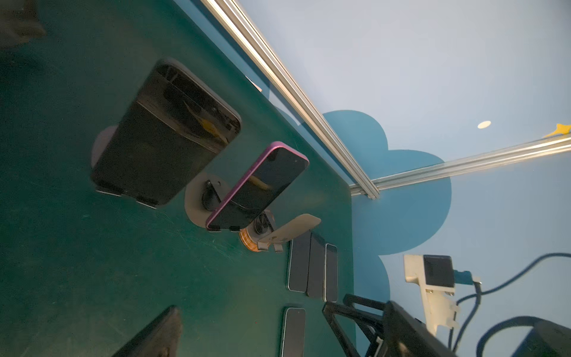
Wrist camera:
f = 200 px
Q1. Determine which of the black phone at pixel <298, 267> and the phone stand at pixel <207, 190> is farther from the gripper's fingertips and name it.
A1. The black phone.

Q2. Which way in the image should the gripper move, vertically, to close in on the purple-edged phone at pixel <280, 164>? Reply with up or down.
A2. Up.

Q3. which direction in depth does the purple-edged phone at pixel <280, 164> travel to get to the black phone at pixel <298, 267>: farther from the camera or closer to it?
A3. Farther.

